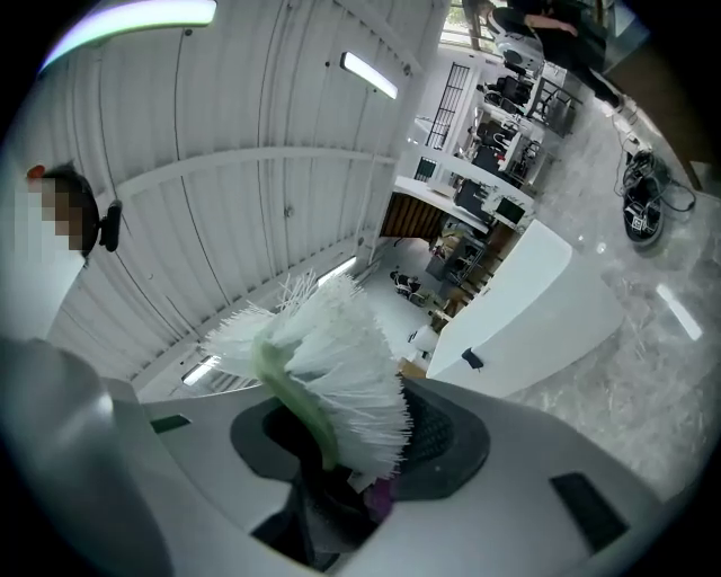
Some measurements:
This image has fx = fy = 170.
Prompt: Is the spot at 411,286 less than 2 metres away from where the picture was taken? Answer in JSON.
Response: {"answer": false}

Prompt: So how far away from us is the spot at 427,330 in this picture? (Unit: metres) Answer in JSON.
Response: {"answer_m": 3.490}

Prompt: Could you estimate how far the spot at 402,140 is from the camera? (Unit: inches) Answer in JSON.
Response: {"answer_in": 104.3}

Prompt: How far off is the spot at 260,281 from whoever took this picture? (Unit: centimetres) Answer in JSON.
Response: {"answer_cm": 215.8}

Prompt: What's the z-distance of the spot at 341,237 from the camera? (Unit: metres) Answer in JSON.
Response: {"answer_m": 3.341}

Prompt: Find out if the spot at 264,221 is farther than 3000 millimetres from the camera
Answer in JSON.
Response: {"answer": false}

